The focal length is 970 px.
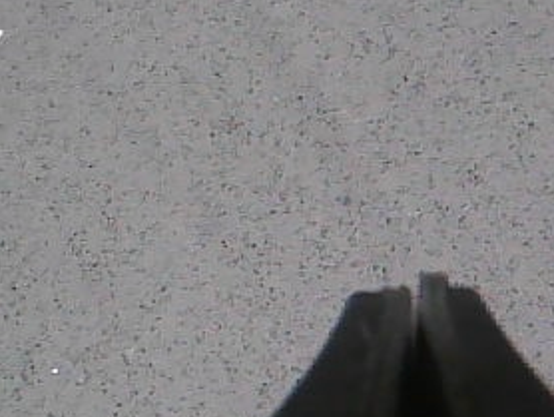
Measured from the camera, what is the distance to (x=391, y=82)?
0.48 metres

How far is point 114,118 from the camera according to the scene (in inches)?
21.47

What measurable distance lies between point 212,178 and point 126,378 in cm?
10.2

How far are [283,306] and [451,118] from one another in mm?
116

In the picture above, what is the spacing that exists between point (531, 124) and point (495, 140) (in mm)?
18

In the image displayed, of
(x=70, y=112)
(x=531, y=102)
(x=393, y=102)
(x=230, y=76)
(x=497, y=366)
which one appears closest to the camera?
(x=497, y=366)

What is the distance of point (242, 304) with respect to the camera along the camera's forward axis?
18.01 inches

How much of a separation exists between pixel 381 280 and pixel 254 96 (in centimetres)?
13.3

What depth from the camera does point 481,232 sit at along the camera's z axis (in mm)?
421

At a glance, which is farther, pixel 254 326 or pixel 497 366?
pixel 254 326

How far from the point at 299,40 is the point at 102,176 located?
12.5 centimetres

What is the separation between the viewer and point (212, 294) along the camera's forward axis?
0.47m

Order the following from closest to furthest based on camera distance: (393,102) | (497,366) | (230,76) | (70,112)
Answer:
(497,366), (393,102), (230,76), (70,112)

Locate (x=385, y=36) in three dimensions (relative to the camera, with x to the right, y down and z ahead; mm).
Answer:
(55, -87, 492)

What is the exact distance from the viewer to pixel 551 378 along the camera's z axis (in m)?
0.38

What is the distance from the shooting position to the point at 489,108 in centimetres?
44.7

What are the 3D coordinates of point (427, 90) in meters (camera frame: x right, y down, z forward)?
(0.072, -0.057, 0.466)

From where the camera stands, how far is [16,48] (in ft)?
1.99

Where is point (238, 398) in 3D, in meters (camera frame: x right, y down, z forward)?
(-0.016, 0.081, 0.437)

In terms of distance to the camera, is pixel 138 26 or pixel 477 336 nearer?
pixel 477 336

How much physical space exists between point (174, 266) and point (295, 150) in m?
0.08

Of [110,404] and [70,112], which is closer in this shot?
[110,404]

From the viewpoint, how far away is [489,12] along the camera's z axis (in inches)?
18.54
